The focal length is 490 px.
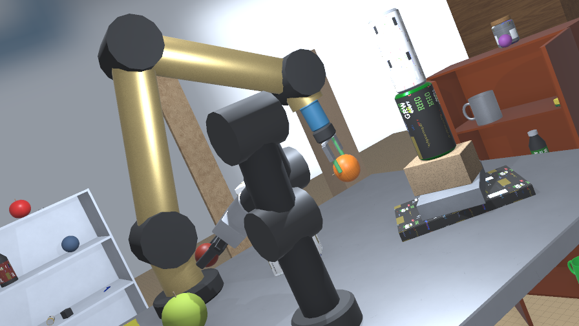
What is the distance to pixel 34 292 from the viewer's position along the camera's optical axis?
1969mm

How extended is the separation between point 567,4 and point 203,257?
2493 millimetres

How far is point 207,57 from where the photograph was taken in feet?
3.35

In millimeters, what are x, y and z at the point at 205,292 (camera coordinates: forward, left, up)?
(936, 161, -248)

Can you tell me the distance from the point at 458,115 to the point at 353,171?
0.91 metres

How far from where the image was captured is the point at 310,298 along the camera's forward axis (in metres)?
0.59

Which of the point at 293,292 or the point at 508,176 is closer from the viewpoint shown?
the point at 293,292

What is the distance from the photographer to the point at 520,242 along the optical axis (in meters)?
0.63

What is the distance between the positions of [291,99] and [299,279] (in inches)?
24.92

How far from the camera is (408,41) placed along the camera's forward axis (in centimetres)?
80.1

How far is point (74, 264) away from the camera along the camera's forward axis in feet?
6.78

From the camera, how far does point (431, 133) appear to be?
2.646ft

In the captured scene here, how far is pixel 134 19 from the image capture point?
36.78 inches

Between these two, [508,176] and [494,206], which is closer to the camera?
[494,206]

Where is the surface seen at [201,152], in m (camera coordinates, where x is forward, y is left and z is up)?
(2.754, 0.499, 0.060)

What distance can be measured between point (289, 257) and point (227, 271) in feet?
1.73

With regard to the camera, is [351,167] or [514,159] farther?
[351,167]
